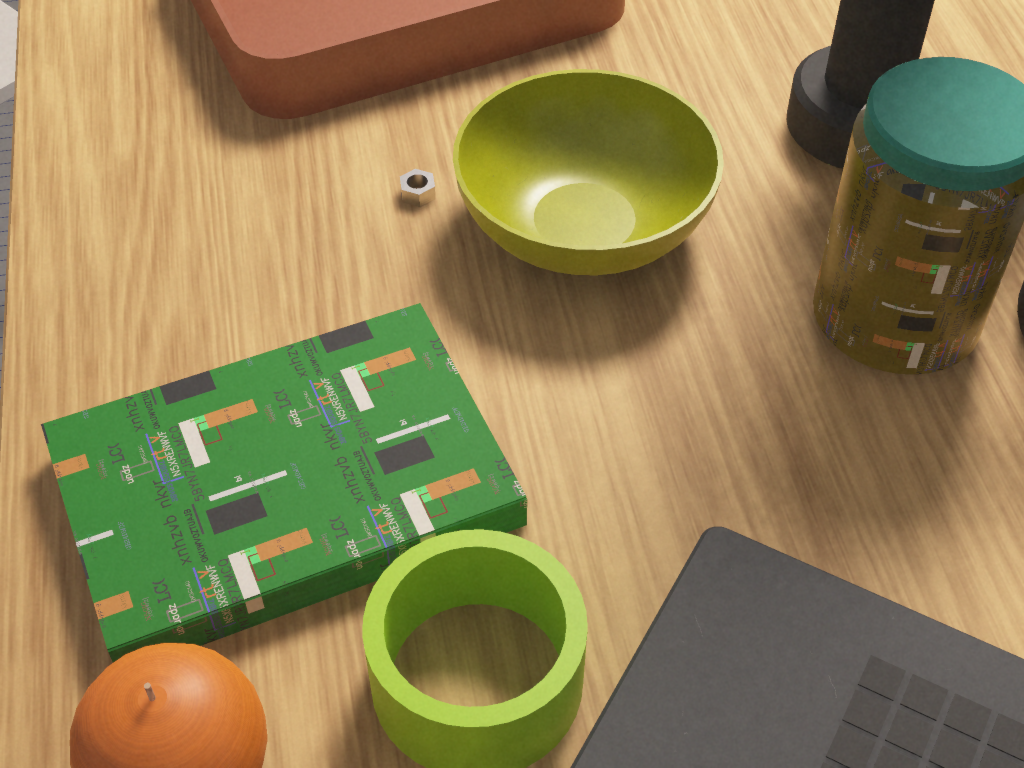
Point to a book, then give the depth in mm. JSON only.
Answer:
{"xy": [275, 481], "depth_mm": 672}

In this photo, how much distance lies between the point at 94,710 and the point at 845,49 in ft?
1.755

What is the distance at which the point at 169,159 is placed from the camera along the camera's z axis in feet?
2.791

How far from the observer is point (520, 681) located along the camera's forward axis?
2.070 feet

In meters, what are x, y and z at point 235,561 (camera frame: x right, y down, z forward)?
(-0.124, 0.080, 0.644)

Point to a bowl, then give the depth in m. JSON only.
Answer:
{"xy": [587, 170], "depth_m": 0.836}

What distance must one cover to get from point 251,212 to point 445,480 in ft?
0.782

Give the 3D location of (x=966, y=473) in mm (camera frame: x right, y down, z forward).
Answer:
(223, 44, 703)

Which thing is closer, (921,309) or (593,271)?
(921,309)

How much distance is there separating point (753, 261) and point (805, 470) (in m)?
0.144

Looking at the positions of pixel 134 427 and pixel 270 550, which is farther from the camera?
pixel 134 427

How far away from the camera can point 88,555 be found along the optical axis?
64.6 cm

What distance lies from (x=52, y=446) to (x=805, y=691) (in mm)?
368

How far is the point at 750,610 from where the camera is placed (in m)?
0.640

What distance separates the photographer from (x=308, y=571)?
2.102ft

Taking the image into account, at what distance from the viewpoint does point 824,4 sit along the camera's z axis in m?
0.948

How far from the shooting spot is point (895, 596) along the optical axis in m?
0.658

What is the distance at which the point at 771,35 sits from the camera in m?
0.927

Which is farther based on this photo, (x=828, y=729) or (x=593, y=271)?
(x=593, y=271)
